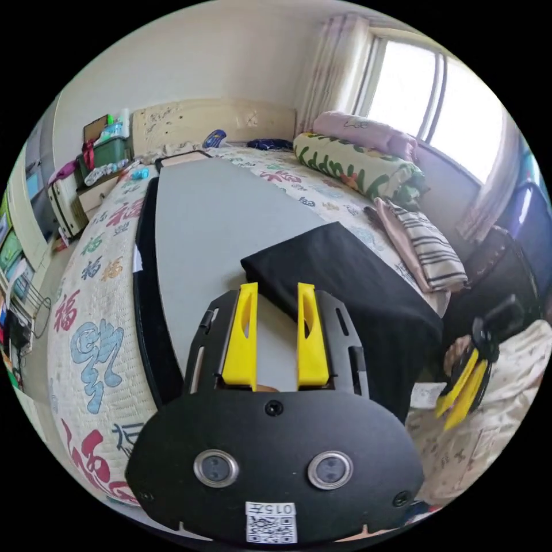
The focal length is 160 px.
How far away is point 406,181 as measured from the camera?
31.39 inches

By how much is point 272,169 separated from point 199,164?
2.004 ft

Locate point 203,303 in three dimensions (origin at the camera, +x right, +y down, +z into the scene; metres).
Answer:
(-0.148, 0.045, 0.300)

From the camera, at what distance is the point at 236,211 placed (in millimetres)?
543

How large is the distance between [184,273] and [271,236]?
264mm

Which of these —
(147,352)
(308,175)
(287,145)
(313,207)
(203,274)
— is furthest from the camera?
(287,145)

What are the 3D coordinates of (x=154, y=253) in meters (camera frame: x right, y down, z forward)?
(-0.346, -0.077, 0.372)

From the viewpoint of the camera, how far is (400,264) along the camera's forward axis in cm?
54.4

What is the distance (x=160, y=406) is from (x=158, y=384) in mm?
38

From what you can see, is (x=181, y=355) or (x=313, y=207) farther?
(x=313, y=207)

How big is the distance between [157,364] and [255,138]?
10.129 feet

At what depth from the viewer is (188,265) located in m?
0.36

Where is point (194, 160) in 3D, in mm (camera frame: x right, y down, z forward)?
(-803, -1161, 1166)

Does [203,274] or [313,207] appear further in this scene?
[313,207]

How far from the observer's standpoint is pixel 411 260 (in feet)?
1.73

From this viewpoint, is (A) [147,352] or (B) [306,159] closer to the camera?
(A) [147,352]

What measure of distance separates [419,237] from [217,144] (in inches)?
103.70

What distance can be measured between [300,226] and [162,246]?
0.44 meters

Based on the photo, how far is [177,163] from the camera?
110.1 cm

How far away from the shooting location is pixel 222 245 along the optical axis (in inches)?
16.43

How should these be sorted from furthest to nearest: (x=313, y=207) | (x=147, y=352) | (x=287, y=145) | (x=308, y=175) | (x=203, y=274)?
1. (x=287, y=145)
2. (x=308, y=175)
3. (x=313, y=207)
4. (x=203, y=274)
5. (x=147, y=352)

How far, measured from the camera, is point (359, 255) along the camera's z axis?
0.42m

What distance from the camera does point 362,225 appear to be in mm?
677
